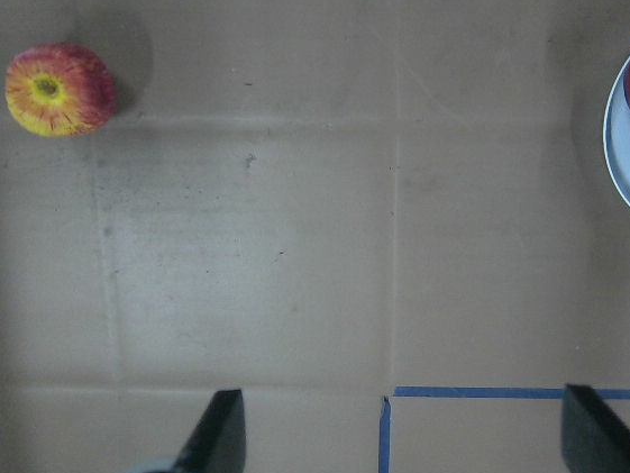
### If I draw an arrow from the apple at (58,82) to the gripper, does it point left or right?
right

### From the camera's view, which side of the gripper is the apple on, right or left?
left

